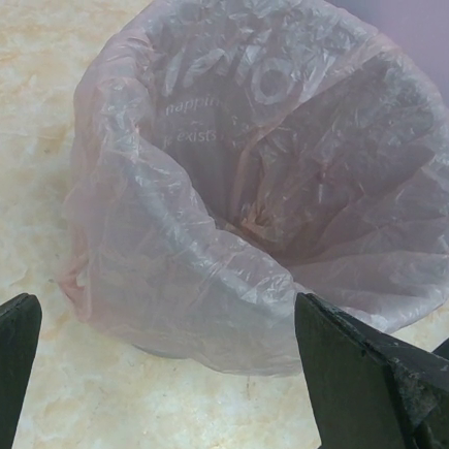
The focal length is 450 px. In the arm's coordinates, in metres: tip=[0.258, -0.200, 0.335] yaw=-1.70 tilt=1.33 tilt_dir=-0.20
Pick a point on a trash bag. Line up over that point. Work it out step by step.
Trash bag: pixel (269, 169)
Going straight down, the gripper lands at: (71, 409)
Offset right in the picture: about 0.156 m
Offset up in the picture: about 0.209 m
Picture right, in the arm's axes = (cos(yaw), sin(yaw)) = (cos(-1.70), sin(-1.70)) = (-0.129, -0.992)
Picture up, in the arm's axes = (-sin(yaw), cos(yaw)) = (0.992, -0.129)
Move = offset right * picture right + offset up * picture up = 0.156 * (-0.129, -0.992) + 0.209 * (0.992, -0.129) = (0.187, -0.182) m
Target = tip + move = (0.258, -0.200) + (0.187, -0.182) = (0.445, -0.382) m
Distance to move = sqrt(0.187^2 + (-0.182)^2) = 0.261 m
Lined up before moving (within 0.02 m)? 0.261 >= 0.02, so no
